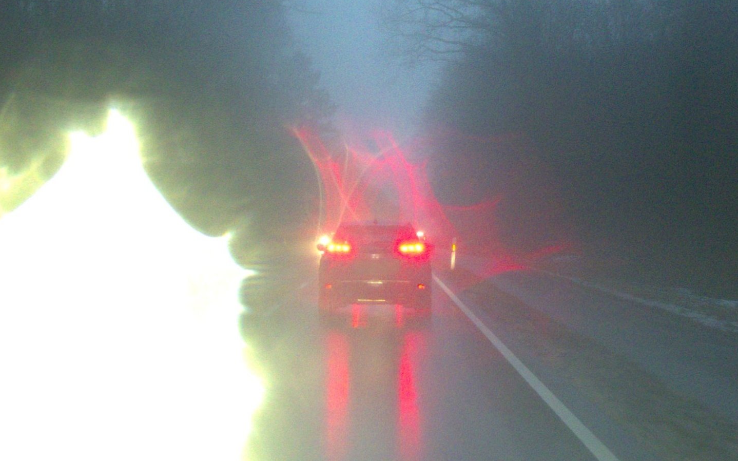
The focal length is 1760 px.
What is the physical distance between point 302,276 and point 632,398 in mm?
10762

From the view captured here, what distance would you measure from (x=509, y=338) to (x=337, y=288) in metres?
3.72

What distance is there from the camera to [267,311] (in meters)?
26.0

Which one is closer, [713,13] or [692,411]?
[692,411]

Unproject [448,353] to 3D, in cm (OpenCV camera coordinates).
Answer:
(117, 181, 2585)

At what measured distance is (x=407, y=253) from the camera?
26.0 m

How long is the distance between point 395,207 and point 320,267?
143 centimetres

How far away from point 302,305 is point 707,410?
11478 millimetres

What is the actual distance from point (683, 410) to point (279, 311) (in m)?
11.8

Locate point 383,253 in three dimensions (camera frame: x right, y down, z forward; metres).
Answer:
(0.22, 0.34, 25.94)

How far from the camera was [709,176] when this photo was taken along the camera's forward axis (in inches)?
2326

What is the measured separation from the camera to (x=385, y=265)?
1021 inches

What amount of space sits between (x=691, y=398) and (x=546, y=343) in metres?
6.55

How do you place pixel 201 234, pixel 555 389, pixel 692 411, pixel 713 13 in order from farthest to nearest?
pixel 201 234
pixel 713 13
pixel 555 389
pixel 692 411

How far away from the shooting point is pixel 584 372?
18.5 metres

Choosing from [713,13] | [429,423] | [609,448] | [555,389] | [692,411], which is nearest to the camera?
[609,448]

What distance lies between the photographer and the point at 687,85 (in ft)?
200

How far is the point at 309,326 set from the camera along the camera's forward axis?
1017 inches

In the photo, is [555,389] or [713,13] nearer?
[555,389]

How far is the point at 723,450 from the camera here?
12.0 metres

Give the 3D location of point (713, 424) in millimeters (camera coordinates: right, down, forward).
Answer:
(2765, 1552, 14067)

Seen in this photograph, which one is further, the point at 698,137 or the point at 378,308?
the point at 698,137

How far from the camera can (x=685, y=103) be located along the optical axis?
60703 mm
